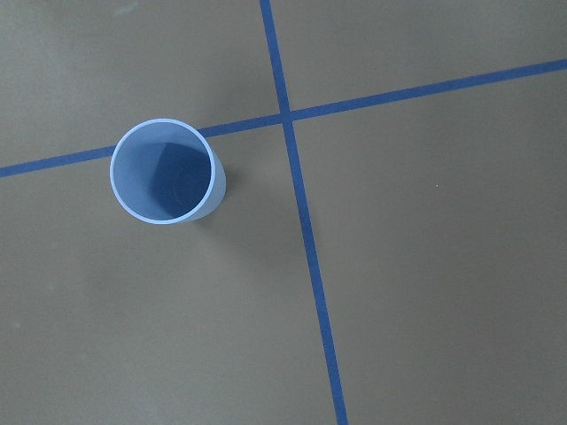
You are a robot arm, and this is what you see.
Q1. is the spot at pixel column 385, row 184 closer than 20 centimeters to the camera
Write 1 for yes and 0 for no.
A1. 0

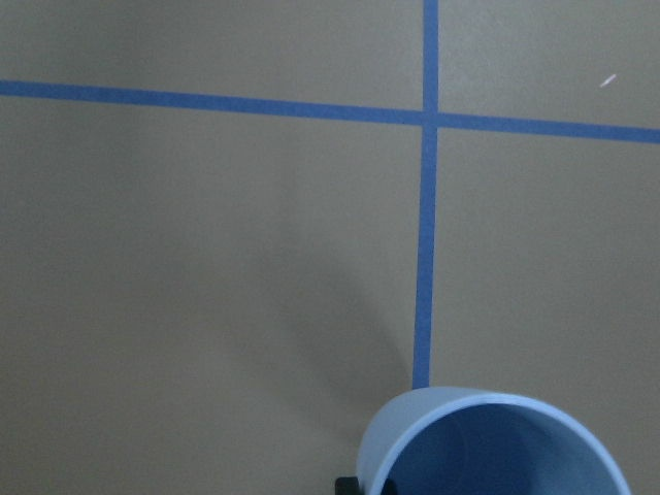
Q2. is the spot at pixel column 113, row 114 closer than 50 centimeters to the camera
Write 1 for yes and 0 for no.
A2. 1

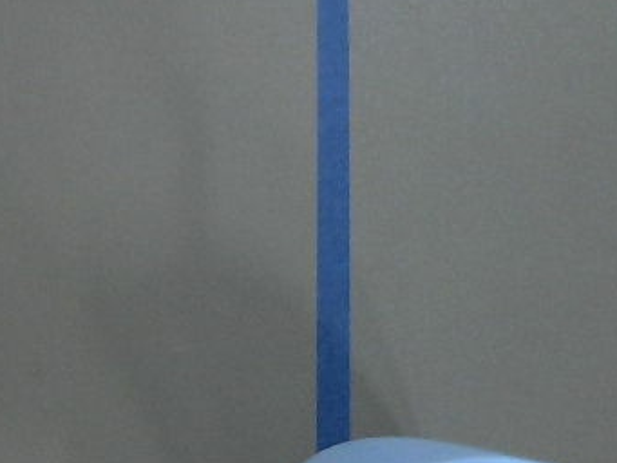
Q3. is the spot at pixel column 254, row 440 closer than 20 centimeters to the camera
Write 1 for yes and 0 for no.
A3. 0

